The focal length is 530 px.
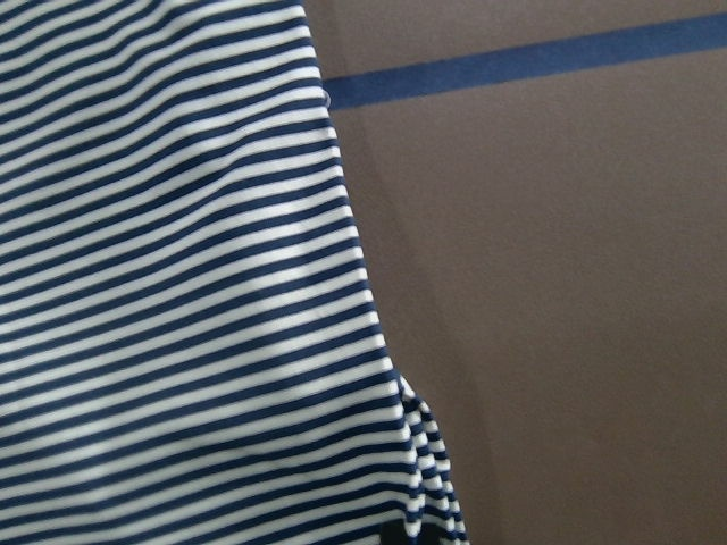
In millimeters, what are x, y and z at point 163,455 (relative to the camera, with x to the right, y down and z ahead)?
(-59, 54, 153)

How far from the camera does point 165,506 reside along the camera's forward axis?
15.1cm

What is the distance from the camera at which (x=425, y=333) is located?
159 millimetres

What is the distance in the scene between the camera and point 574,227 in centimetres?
15.6

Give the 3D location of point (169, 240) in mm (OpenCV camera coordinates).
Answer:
(-60, -9, 160)

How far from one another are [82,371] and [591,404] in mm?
155

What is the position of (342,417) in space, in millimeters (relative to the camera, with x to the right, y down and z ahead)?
(-6, 40, 144)

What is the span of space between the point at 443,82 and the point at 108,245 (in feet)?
0.382

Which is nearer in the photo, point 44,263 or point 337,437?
point 337,437

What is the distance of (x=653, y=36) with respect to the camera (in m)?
0.155

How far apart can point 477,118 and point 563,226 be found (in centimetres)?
4.2

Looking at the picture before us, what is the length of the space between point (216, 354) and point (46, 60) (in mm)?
109

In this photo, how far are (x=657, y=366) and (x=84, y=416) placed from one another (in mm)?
171

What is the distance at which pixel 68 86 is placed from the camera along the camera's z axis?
16.5cm

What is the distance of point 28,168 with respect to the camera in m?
0.168

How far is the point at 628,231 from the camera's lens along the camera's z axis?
0.507ft

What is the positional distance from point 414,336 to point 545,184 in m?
0.060

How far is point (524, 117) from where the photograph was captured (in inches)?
6.23

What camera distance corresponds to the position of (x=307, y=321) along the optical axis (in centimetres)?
14.8
